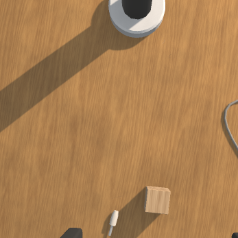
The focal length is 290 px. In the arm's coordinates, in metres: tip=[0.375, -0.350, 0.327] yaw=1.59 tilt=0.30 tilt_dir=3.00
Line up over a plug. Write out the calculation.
Plug: at (113, 221)
Going straight down, the gripper lands at: (138, 172)
Gap right in the image ≈ -0.038 m
Gap up in the image ≈ -0.076 m
Image right, in the arm's axes = (cos(yaw), sin(yaw)) = (cos(1.59), sin(1.59)) = (-0.019, 1.000)
Image up, in the arm's axes = (-sin(yaw), cos(yaw)) = (-1.000, -0.019)
Move = gap right × image right + gap up × image up = -0.038 × (-0.019, 1.000) + (-0.076) × (-1.000, -0.019) = (0.077, -0.037) m
New position = tip + move = (0.375, -0.350) + (0.077, -0.037) = (0.452, -0.387) m
Distance to move = √(0.077² + (-0.037)²) = 0.085 m
Already lined up (within 0.02 m)? 0.085 ≥ 0.02, so no
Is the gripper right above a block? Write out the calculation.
Block: at (157, 199)
Going straight down, the gripper lands at: (138, 172)
Gap right in the image ≈ 0.027 m
Gap up in the image ≈ -0.038 m
Image right, in the arm's axes = (cos(yaw), sin(yaw)) = (cos(1.59), sin(1.59)) = (-0.019, 1.000)
Image up, in the arm's axes = (-sin(yaw), cos(yaw)) = (-1.000, -0.019)
Move = gap right × image right + gap up × image up = 0.027 × (-0.019, 1.000) + (-0.038) × (-1.000, -0.019) = (0.037, 0.028) m
New position = tip + move = (0.375, -0.350) + (0.037, 0.028) = (0.412, -0.322) m
Distance to move = √(0.037² + 0.028²) = 0.046 m
Lined up (within 0.02 m)? 0.046 ≥ 0.02, so no
